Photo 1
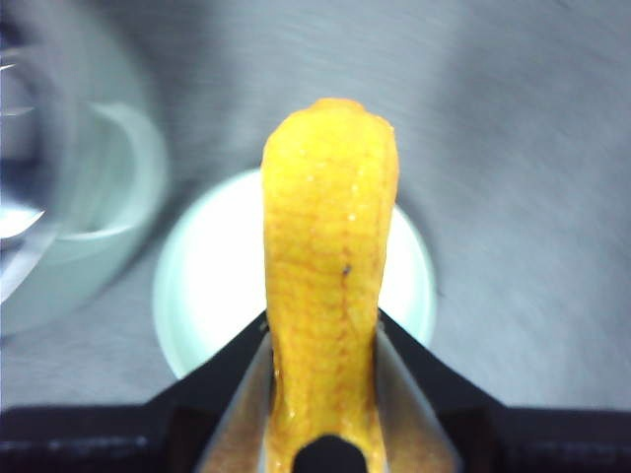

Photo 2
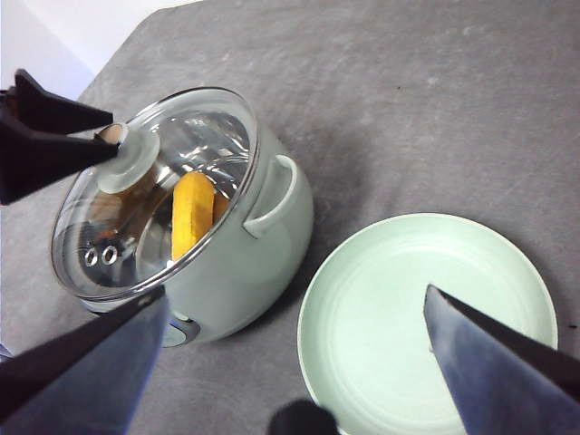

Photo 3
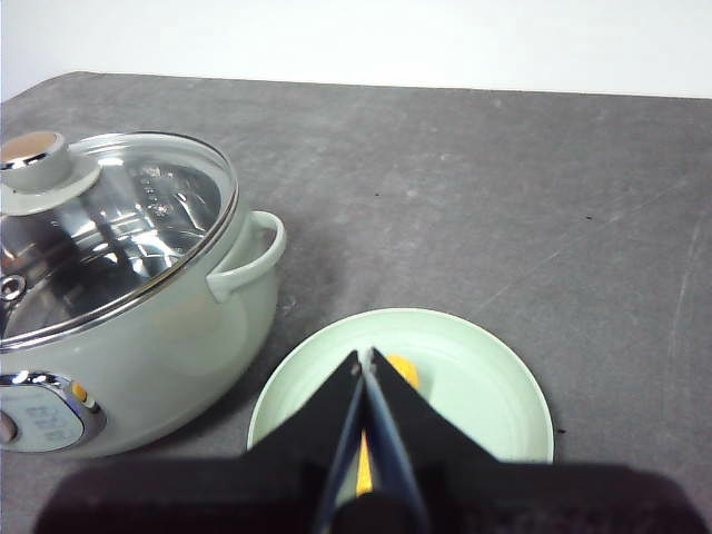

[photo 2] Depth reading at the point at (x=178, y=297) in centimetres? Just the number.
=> 33.4
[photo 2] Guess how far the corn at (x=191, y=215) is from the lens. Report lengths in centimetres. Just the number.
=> 42.2
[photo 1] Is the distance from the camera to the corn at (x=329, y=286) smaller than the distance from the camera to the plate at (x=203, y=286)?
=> Yes
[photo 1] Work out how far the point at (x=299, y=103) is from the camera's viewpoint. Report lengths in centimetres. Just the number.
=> 34.4
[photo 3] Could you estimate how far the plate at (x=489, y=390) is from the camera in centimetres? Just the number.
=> 36.4
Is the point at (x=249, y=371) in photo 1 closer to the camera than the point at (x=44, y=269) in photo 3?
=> Yes
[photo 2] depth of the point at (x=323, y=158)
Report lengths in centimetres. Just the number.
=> 50.5
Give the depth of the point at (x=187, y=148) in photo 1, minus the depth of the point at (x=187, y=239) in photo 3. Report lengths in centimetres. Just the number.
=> -12.0
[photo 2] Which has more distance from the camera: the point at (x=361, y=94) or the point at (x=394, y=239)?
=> point at (x=361, y=94)
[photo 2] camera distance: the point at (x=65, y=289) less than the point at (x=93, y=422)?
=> No
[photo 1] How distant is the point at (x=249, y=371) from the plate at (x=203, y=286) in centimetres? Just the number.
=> 25.7
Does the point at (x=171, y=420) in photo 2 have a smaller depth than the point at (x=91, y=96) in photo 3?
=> Yes
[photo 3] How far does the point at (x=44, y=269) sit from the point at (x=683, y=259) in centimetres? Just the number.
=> 55.0
